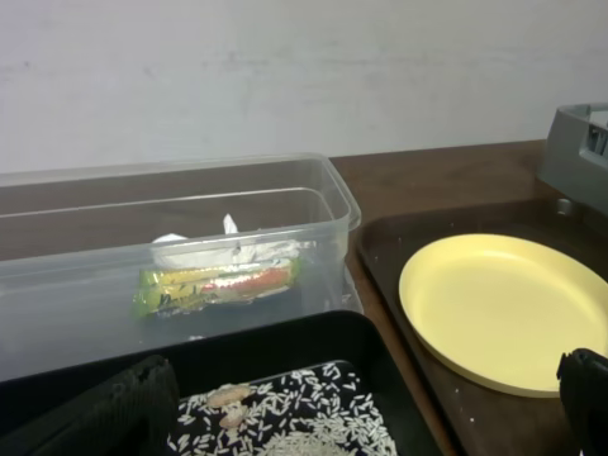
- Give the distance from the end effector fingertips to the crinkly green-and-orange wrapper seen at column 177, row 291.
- About 0.201 meters straight-line.
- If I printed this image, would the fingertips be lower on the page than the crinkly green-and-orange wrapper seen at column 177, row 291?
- Yes.
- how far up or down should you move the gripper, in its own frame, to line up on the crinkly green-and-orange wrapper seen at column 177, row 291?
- It's 0.077 meters down in the gripper's frame.
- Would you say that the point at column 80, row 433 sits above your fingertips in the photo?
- No.
